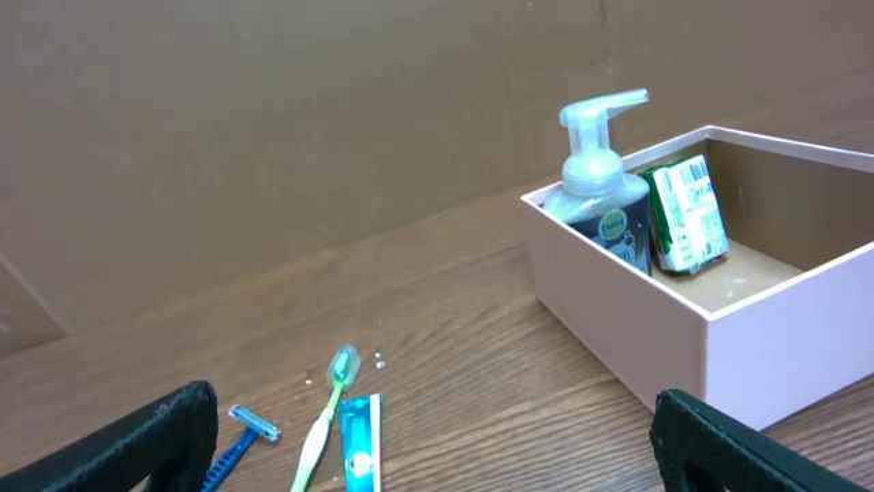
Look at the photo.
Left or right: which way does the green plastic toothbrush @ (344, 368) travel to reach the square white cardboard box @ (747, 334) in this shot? Right.
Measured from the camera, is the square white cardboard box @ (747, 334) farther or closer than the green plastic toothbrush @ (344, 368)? Closer.
